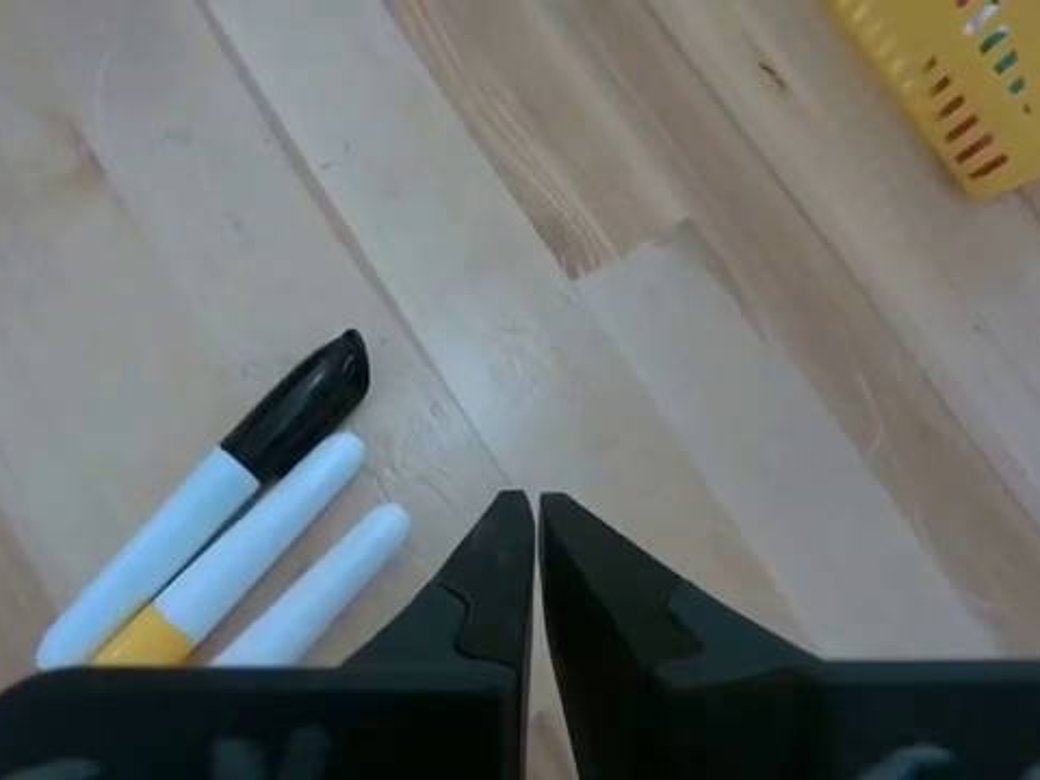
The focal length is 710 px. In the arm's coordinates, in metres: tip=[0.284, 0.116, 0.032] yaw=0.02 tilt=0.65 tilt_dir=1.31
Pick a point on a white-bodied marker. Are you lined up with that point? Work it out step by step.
White-bodied marker: at (287, 629)
Where the gripper would land if it went straight down: (463, 532)
Error right in the image ≈ -0.037 m
Error up in the image ≈ -0.020 m
Image right, in the arm's axes = (cos(yaw), sin(yaw)) = (cos(0.02), sin(0.02)) = (1.000, 0.020)
Image up, in the arm's axes = (-sin(yaw), cos(yaw)) = (-0.020, 1.000)
Move = error right * image right + error up * image up = -0.037 * (1.000, 0.020) + (-0.020) * (-0.020, 1.000) = (-0.037, -0.021) m
New position = tip + move = (0.284, 0.116) + (-0.037, -0.021) = (0.247, 0.095) m
Distance to move = sqrt((-0.037)^2 + (-0.021)^2) = 0.043 m
Lined up (within 0.02 m)? 0.043 >= 0.02, so no
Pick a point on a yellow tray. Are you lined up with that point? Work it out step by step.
Yellow tray: at (1019, 76)
Where the gripper would land if it went straight down: (463, 532)
Error right in the image ≈ 0.146 m
Error up in the image ≈ 0.121 m
Image right, in the arm's axes = (cos(yaw), sin(yaw)) = (cos(0.02), sin(0.02)) = (1.000, 0.020)
Image up, in the arm's axes = (-sin(yaw), cos(yaw)) = (-0.020, 1.000)
Move = error right * image right + error up * image up = 0.146 * (1.000, 0.020) + 0.121 * (-0.020, 1.000) = (0.144, 0.124) m
New position = tip + move = (0.284, 0.116) + (0.144, 0.124) = (0.428, 0.240) m
Distance to move = sqrt(0.144^2 + 0.124^2) = 0.190 m
Lined up (within 0.02 m)? 0.190 >= 0.02, so no
